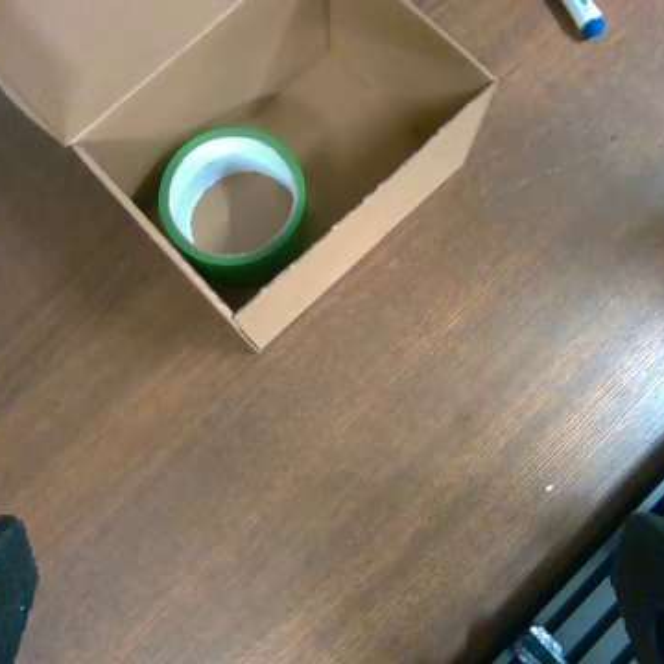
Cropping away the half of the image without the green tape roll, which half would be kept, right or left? Left.
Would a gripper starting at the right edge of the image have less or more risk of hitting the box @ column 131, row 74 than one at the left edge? Less.
